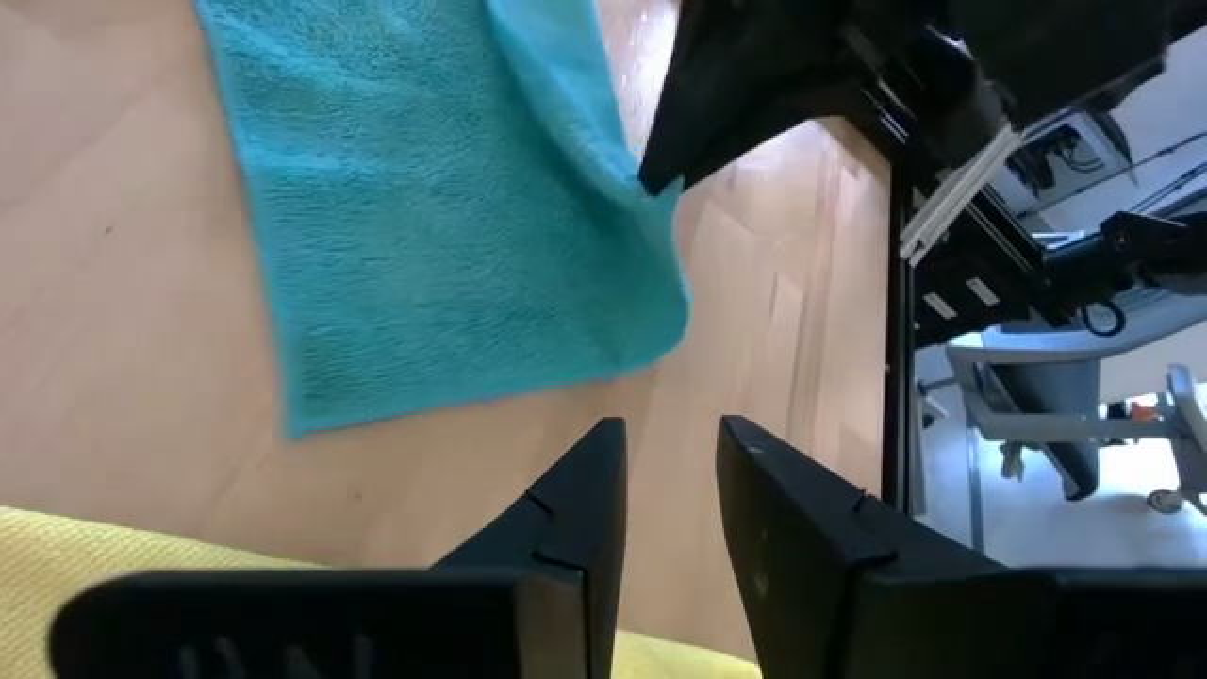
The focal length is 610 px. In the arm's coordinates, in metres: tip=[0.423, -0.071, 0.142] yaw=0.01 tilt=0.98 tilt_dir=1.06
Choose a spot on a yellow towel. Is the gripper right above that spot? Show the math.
Yellow towel: pixel (61, 553)
Going straight down, the gripper lands at: (393, 547)
Error right in the picture ≈ -0.089 m
Error up in the picture ≈ -0.009 m
Picture right, in the arm's axes = (cos(yaw), sin(yaw)) = (cos(0.01), sin(0.01)) = (1.000, 0.010)
Picture up, in the arm's axes = (-sin(yaw), cos(yaw)) = (-0.010, 1.000)
Move = error right × picture right + error up × picture up = -0.089 × (1.000, 0.010) + (-0.009) × (-0.010, 1.000) = (-0.089, -0.010) m
New position = tip + move = (0.423, -0.071) + (-0.089, -0.010) = (0.334, -0.081) m
Length of the move = √((-0.089)² + (-0.010)²) = 0.090 m
Lined up (within 0.02 m)? 0.090 ≥ 0.02, so no
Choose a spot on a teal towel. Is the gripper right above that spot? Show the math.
Teal towel: pixel (472, 263)
Going straight down, the gripper lands at: (393, 547)
Error right in the picture ≈ 0.013 m
Error up in the picture ≈ 0.121 m
Picture right, in the arm's axes = (cos(yaw), sin(yaw)) = (cos(0.01), sin(0.01)) = (1.000, 0.010)
Picture up, in the arm's axes = (-sin(yaw), cos(yaw)) = (-0.010, 1.000)
Move = error right × picture right + error up × picture up = 0.013 × (1.000, 0.010) + 0.121 × (-0.010, 1.000) = (0.012, 0.121) m
New position = tip + move = (0.423, -0.071) + (0.012, 0.121) = (0.435, 0.050) m
Length of the move = √(0.012² + 0.121²) = 0.122 m
Lined up (within 0.02 m)? 0.122 ≥ 0.02, so no
